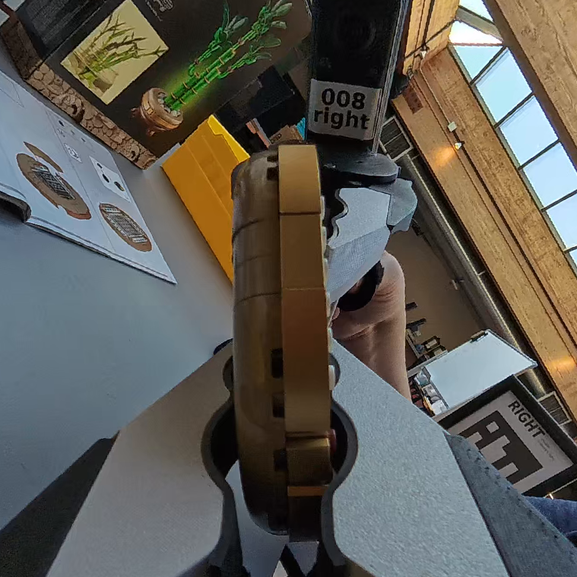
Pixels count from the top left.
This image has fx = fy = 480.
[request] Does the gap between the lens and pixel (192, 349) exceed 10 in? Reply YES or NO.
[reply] YES
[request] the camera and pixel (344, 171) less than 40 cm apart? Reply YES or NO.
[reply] YES
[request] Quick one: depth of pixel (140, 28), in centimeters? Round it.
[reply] 50 cm
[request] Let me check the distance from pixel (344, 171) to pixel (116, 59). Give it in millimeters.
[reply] 352 mm
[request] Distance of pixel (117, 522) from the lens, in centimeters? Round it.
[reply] 7 cm
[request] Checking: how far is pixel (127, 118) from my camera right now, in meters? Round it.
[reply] 0.57 m
